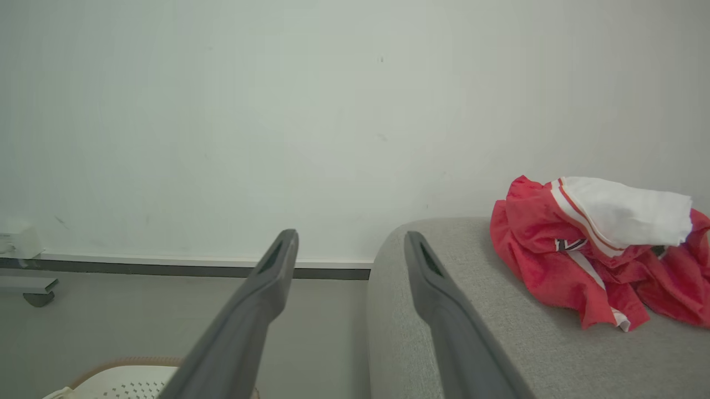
[request] Estimate the camera's range to the clothing seen at (548,271). Answer in a sentence.
[reply] The estimated depth of the clothing seen at (548,271) from the camera is 27.4 centimeters.
[request] Find which of the point at (84,47) and the point at (400,271) lies farther from the camera. Answer in a sentence.
[reply] In terms of distance to the camera, between the point at (84,47) and the point at (400,271) the larger belongs to the point at (84,47).
[request] depth of the point at (615,252)
Answer in a sentence.
[reply] The distance from the camera to the point at (615,252) is 24.2 centimeters.
[request] Looking at this photo, would you say the point at (379,327) is nearer to the camera than the point at (253,245)?
[reply] yes
